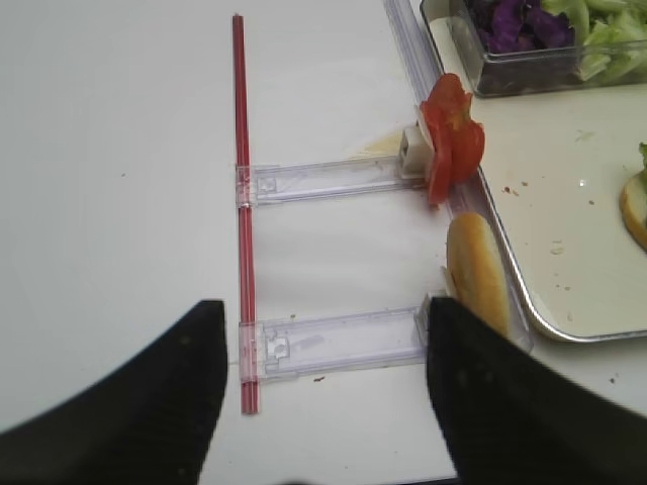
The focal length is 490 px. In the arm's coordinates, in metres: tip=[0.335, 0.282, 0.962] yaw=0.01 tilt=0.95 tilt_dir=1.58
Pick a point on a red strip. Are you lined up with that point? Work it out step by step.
Red strip: at (250, 396)
Going straight down, the gripper lands at: (323, 456)
Offset right in the picture ≈ -0.046 m
Offset up in the picture ≈ 0.035 m
Picture right, in the arm's axes = (cos(yaw), sin(yaw)) = (cos(0.01), sin(0.01)) = (1.000, 0.010)
Picture up, in the arm's axes = (-sin(yaw), cos(yaw)) = (-0.010, 1.000)
Move = offset right × picture right + offset up × picture up = -0.046 × (1.000, 0.010) + 0.035 × (-0.010, 1.000) = (-0.046, 0.035) m
New position = tip + move = (0.335, 0.282) + (-0.046, 0.035) = (0.289, 0.317) m
Distance to move = √((-0.046)² + 0.035²) = 0.058 m
Lined up (within 0.02 m)? 0.058 ≥ 0.02, so no
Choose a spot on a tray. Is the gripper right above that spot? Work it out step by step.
Tray: at (560, 159)
Going straight down, the gripper lands at: (323, 456)
Offset right in the picture ≈ 0.196 m
Offset up in the picture ≈ 0.219 m
Picture right, in the arm's axes = (cos(yaw), sin(yaw)) = (cos(0.01), sin(0.01)) = (1.000, 0.010)
Picture up, in the arm's axes = (-sin(yaw), cos(yaw)) = (-0.010, 1.000)
Move = offset right × picture right + offset up × picture up = 0.196 × (1.000, 0.010) + 0.219 × (-0.010, 1.000) = (0.194, 0.221) m
New position = tip + move = (0.335, 0.282) + (0.194, 0.221) = (0.529, 0.503) m
Distance to move = √(0.194² + 0.221²) = 0.294 m
Lined up (within 0.02 m)? 0.294 ≥ 0.02, so no
